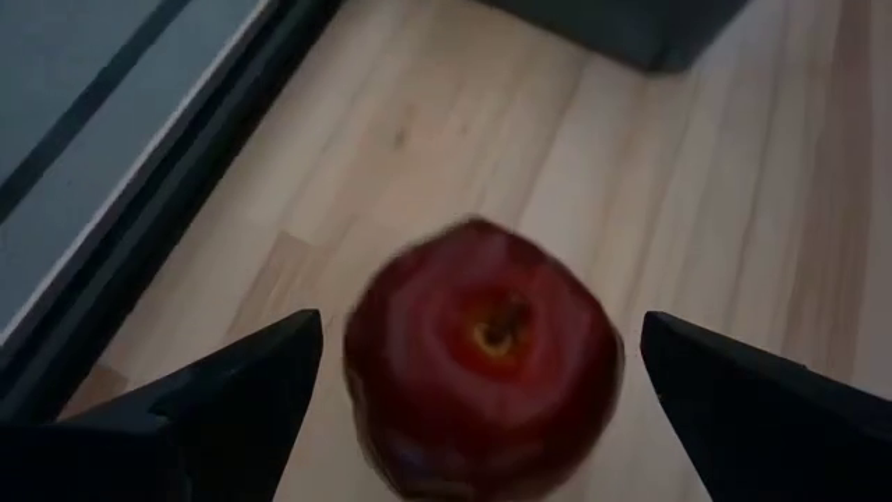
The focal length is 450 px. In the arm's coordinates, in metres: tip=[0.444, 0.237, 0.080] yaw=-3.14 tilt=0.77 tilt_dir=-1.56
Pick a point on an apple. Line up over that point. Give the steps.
Apple: pixel (480, 354)
Spot straight below the gripper: (490, 334)
Error right in the picture ≈ -0.003 m
Error up in the picture ≈ -0.008 m
Picture right, in the arm's axes = (cos(yaw), sin(yaw)) = (cos(-3.14), sin(-3.14)) = (-1.000, -0.002)
Picture up, in the arm's axes = (-sin(yaw), cos(yaw)) = (0.002, -1.000)
Move = error right × picture right + error up × picture up = -0.003 × (-1.000, -0.002) + (-0.008) × (0.002, -1.000) = (0.003, 0.008) m
Target = tip + move = (0.444, 0.237) + (0.003, 0.008) = (0.447, 0.245) m
Distance to move = √(0.003² + 0.008²) = 0.009 m
Lined up to begin with (within 0.02 m)? 0.009 < 0.02, so yes
